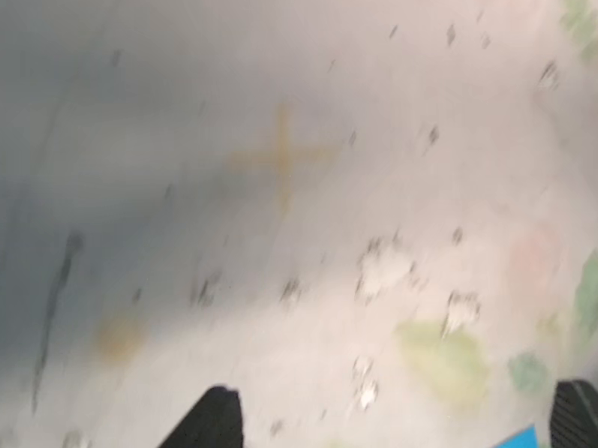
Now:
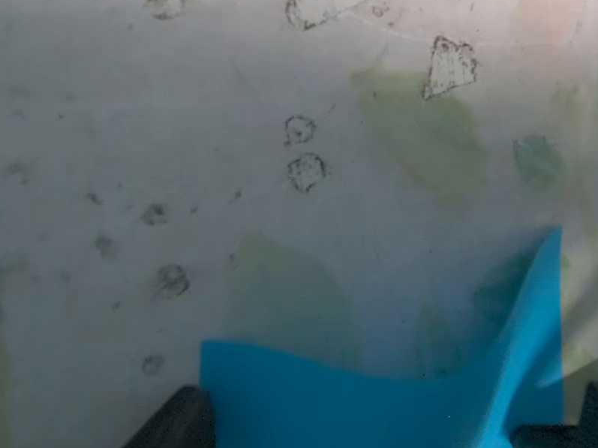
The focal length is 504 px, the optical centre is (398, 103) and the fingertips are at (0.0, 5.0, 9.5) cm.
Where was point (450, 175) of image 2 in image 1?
[462, 389]
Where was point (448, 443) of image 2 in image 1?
out of view
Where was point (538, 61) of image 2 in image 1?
[525, 300]
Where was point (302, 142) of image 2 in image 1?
[364, 374]
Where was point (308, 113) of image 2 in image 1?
[368, 355]
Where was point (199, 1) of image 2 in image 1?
[308, 293]
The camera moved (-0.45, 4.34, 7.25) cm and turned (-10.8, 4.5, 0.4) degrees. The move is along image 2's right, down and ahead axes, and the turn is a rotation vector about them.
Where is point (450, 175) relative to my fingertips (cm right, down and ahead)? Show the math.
Match in image 1: (462, 389)
Lens distortion: small, but non-square pixels can throw off triangulation
Depth by eye ≈ 12.5 cm
Right of the camera = (x - centre x) * depth / focal length = (450 - 398) * 12.5 / 504 = 1.3 cm
Down from the camera = (y - centre y) * depth / focal length = (175 - 103) * 12.5 / 504 = 1.8 cm
Offset = (right, down, depth) - fingertips = (1.3, 1.8, 12.5) - (0.0, 5.0, 9.5) = (1.3, -3.2, 3.0) cm
Would the fingertips close on that exact spot? no
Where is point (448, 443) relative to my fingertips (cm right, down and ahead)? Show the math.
Match in image 1: out of view, so can't triangulate
Depth by eye ≈ 12.3 cm
Right of the camera ≈ 1.2 cm
Down from the camera ≈ 7.7 cm
Offset = (right, down, depth) - fingertips = (1.2, 7.7, 12.3) - (0.0, 5.0, 9.5) = (1.2, 2.7, 2.8) cm
Would the fingertips close on that exact spot? no
